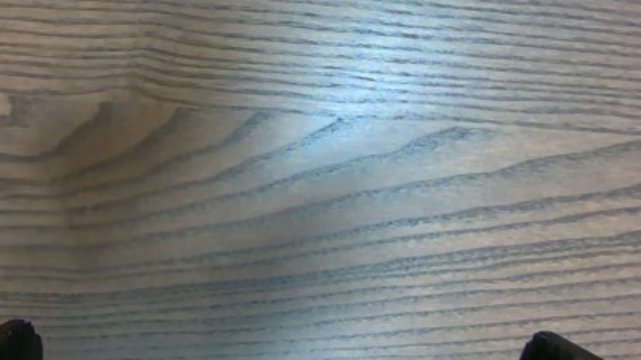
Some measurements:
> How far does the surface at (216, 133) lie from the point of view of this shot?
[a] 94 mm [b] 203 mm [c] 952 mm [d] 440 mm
b
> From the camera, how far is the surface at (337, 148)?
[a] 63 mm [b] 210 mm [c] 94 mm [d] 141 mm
b
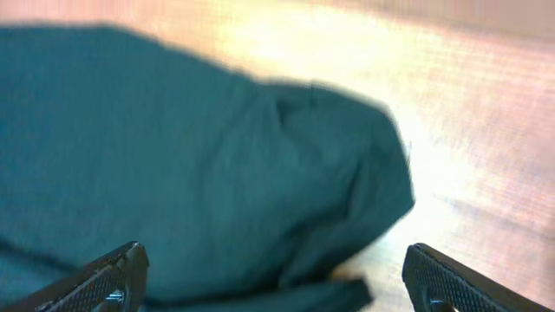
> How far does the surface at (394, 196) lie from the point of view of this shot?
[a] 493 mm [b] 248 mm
b
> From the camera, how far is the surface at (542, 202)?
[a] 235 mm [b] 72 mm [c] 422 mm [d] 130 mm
a
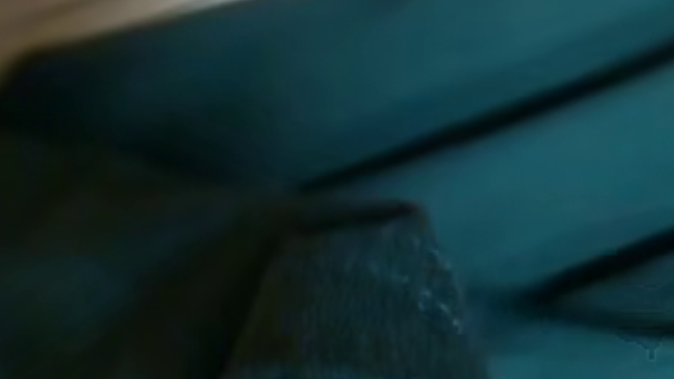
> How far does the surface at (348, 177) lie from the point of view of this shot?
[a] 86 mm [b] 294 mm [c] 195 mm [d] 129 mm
c
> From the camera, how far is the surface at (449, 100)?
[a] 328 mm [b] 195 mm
b
